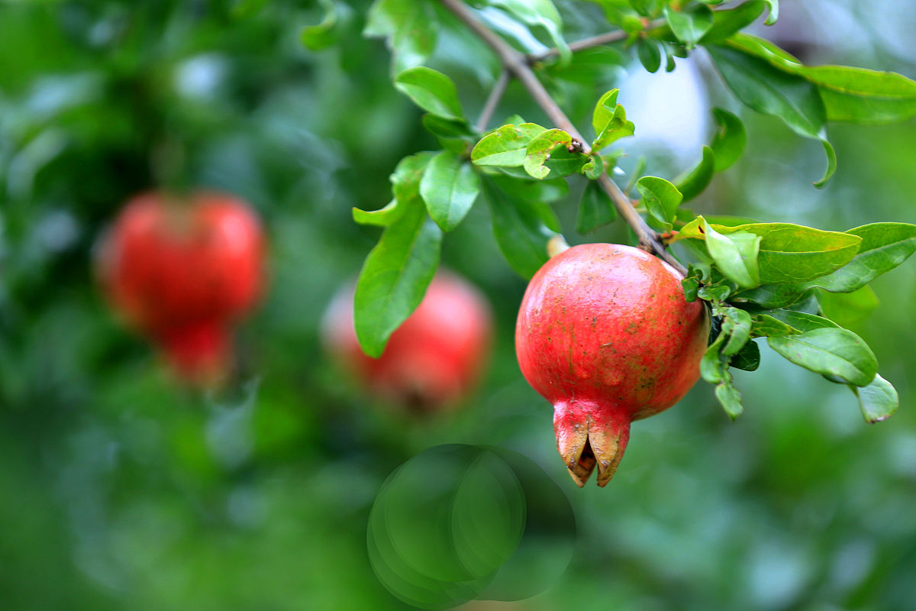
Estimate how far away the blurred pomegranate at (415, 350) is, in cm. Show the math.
Opposite edges: (321, 335), (492, 335)
Physical size ≈ 10.2 cm
Size in the image = 492 - 321 = 171 px
Focal length ≈ 4530 px
Distance = focal length · physical size / size in the image = 4530 · 10.2 / 171 = 270.2 cm
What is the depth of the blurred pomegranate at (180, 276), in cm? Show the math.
Opposite edges: (195, 193), (196, 383)
Physical size ≈ 9.9 cm
Size in the image = √((196 - 195)² + (383 - 193)²) = 190 px
Distance = focal length · physical size / size in the image = 4530 · 9.9 / 190 = 236.0 cm
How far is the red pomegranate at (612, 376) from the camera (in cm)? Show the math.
Opposite edges: (602, 243), (602, 487)
Physical size ≈ 9.0 cm
Size in the image = 487 - 243 = 244 px
Distance = focal length · physical size / size in the image = 4530 · 9.0 / 244 = 167.1 cm
